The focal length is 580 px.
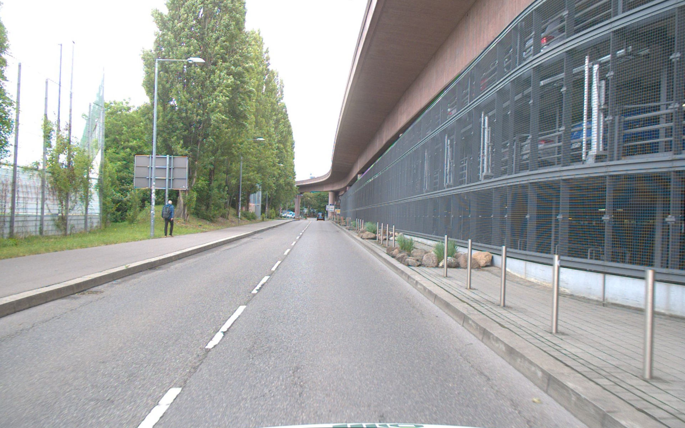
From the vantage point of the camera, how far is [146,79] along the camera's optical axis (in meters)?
39.7

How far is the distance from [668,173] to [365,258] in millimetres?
11661

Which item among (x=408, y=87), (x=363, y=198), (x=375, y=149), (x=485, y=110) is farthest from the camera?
(x=363, y=198)

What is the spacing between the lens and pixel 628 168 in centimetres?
1053

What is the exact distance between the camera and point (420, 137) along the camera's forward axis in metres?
29.4

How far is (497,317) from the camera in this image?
25.8ft

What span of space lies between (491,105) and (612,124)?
6.31m

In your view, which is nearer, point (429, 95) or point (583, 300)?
point (583, 300)

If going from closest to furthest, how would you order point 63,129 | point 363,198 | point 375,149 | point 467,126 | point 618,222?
1. point 618,222
2. point 467,126
3. point 63,129
4. point 375,149
5. point 363,198

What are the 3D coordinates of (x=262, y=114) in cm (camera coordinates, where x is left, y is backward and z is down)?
(1073, -7190, -1147)

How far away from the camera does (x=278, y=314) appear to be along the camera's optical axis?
8.99m

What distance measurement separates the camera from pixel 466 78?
20.0 meters

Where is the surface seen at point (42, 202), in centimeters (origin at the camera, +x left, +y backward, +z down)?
(1193, -2250, -32)

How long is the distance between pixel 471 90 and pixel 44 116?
16159 mm

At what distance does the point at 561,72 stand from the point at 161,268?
37.1 ft

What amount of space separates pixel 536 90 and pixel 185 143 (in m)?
32.8

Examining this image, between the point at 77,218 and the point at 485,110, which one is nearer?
the point at 485,110

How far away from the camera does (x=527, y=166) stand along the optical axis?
13.9 m

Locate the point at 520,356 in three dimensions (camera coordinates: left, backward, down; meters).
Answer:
(-1.79, -5.97, 1.45)

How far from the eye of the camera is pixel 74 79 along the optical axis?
25.1m

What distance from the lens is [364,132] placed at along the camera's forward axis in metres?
63.8

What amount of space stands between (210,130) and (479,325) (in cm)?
3510

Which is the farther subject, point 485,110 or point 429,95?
point 429,95
